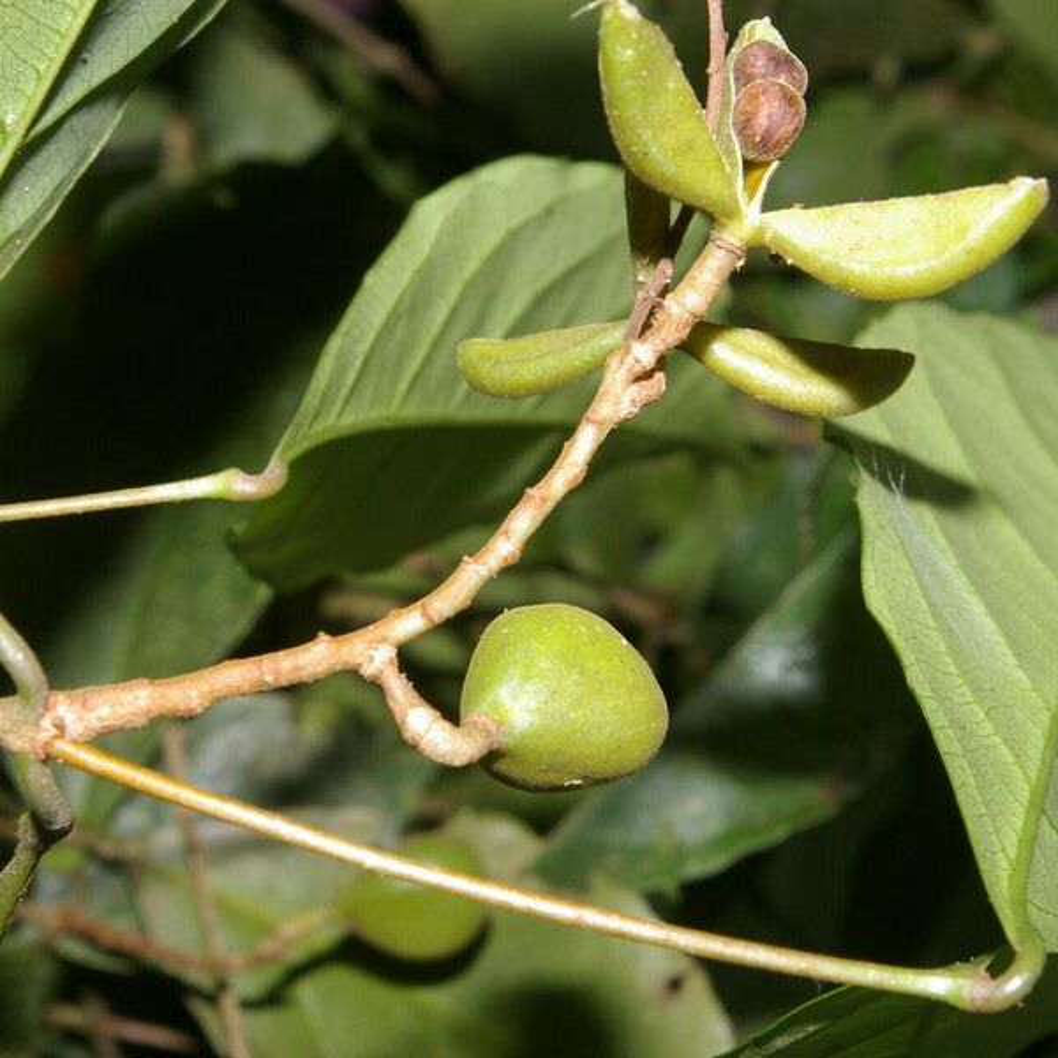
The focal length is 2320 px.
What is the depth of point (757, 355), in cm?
16.8
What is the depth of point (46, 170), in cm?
19.6
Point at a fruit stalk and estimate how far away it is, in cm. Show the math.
Location: (447, 595)
Endpoints: (39, 753), (743, 256)
Span in pixels = √((743 - 39)² + (753 - 256)²) = 862 px
Physical span ≈ 6.3 cm
Distance = focal length × physical span / span in pixels = 2320 × 6.3 / 862 = 17.0 cm
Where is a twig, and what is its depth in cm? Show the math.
Location: (581, 916)
Endpoints: (52, 746), (1018, 1000)
Span in pixels = √((1018 - 52)² + (1000 - 746)²) = 999 px
Physical span ≈ 7.2 cm
Distance = focal length × physical span / span in pixels = 2320 × 7.2 / 999 = 16.7 cm
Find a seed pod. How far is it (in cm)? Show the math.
Location: (907, 237)
Endpoints: (769, 247), (1037, 216)
Span in pixels = √((1037 - 769)² + (247 - 216)²) = 270 px
Physical span ≈ 1.8 cm
Distance = focal length × physical span / span in pixels = 2320 × 1.8 / 270 = 15.5 cm
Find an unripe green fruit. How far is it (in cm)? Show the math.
Location: (563, 699)
Endpoints: (480, 640), (649, 759)
Span in pixels = √((649 - 480)² + (759 - 640)²) = 207 px
Physical span ≈ 1.5 cm
Distance = focal length × physical span / span in pixels = 2320 × 1.5 / 207 = 16.8 cm
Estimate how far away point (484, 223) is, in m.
0.216
